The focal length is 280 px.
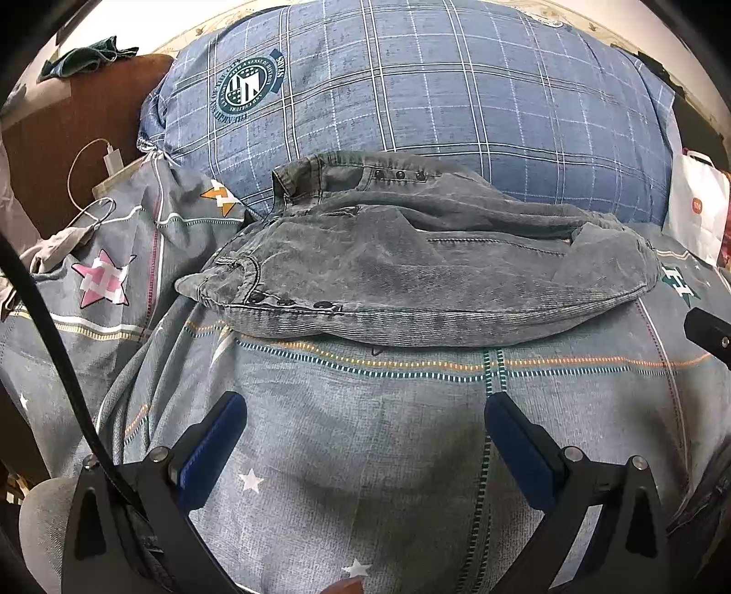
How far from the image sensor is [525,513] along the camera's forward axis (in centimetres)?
11.1

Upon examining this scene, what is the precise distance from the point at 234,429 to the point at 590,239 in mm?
332

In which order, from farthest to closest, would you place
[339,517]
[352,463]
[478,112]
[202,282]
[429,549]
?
[478,112] > [202,282] > [352,463] > [339,517] > [429,549]

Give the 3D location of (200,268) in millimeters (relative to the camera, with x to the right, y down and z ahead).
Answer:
(-227, -62, 339)

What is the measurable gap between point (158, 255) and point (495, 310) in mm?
372

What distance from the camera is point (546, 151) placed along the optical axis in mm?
358

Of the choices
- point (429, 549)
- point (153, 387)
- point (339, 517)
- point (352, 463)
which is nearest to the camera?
point (429, 549)

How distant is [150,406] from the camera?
0.180m

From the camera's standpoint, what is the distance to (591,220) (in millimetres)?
266

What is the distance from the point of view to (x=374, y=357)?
0.207 metres

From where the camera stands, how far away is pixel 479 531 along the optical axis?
0.362 feet

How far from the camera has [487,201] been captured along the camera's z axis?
0.294 metres

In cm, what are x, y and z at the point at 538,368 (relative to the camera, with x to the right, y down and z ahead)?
(13.1, 4.1, 17.9)

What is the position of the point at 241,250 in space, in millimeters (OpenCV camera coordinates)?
(-147, -75, 309)

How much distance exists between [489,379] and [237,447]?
18.2 centimetres

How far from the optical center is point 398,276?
0.741 ft

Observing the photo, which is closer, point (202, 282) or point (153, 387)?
point (153, 387)

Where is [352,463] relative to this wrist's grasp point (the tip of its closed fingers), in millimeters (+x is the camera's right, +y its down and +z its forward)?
(-7, 56, 22)

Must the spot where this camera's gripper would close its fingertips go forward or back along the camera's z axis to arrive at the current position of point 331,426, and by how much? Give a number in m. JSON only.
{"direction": "forward", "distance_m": 0.041}

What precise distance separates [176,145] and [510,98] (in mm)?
633

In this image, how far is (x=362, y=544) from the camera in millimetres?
115

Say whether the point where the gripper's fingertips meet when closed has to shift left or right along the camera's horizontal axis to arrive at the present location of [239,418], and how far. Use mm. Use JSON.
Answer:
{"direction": "left", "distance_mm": 51}

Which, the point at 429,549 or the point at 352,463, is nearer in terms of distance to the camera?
the point at 429,549

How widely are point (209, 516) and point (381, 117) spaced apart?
1.733ft

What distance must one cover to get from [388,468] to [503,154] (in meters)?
0.481

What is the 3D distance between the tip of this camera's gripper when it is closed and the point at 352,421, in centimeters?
5.6

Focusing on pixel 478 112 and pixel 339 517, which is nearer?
pixel 339 517
